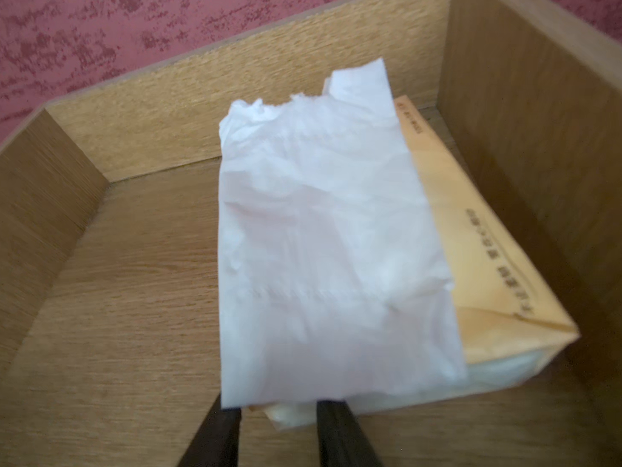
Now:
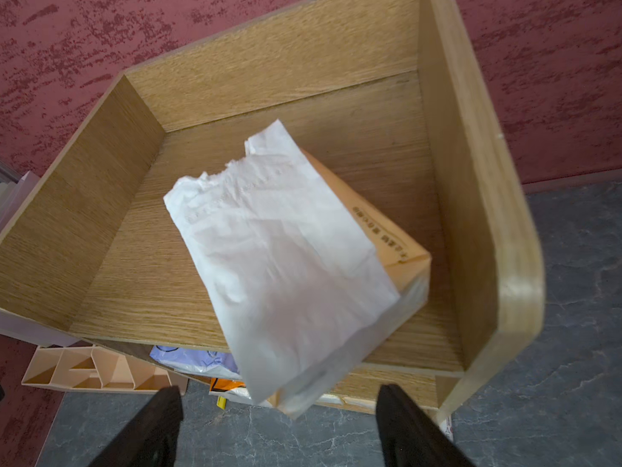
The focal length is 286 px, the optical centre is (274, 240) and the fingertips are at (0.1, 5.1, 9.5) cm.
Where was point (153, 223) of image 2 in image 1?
[82, 323]
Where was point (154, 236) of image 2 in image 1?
[84, 346]
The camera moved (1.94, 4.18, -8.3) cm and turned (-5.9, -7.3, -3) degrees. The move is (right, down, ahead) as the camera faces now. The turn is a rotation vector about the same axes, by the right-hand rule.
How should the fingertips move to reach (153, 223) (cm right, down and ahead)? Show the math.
In image 1: (82, 323)
Lens distortion: small, but non-square pixels can throw off triangulation
Depth by eye ≈ 29.6 cm
Right of the camera = (x − centre x) × depth ÷ focal length = (153 − 274) × 29.6 ÷ 286 = -12.5 cm
Down from the camera = (y − centre y) × depth ÷ focal length = (223 − 240) × 29.6 ÷ 286 = -1.8 cm
From the fingertips = (right, down, depth) − fingertips = (-12.5, -1.8, 29.6) − (0.1, 5.1, 9.5) = (-12.6, -6.9, 20.1) cm
Between the fingers? no
